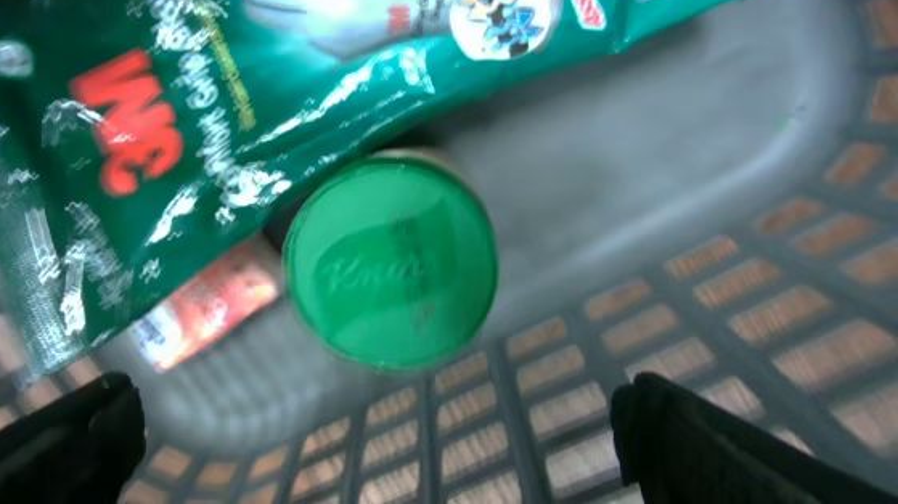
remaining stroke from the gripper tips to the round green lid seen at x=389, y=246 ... 67 millimeters.
